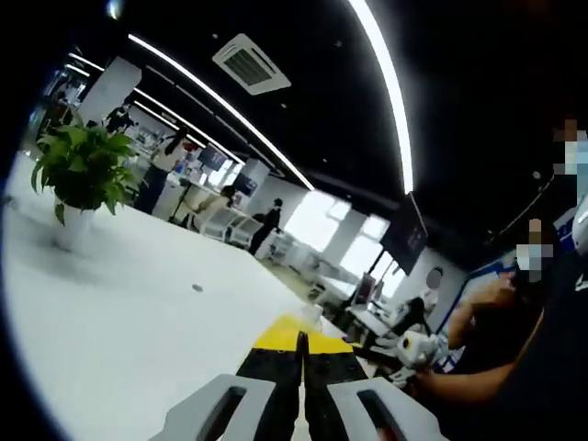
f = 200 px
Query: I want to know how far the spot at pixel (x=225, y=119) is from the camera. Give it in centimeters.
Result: 410.4 cm.
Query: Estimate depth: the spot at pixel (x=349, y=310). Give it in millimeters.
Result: That's 1038 mm.
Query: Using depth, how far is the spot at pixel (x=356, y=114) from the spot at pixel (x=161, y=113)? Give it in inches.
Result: The distance is about 234.2 in.
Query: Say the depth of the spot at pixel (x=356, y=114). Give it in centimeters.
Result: Roughly 210.5 cm from the viewpoint.
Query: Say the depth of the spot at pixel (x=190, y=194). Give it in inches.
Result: I'd say 138.6 in.
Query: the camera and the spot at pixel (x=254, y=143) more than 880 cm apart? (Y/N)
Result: N
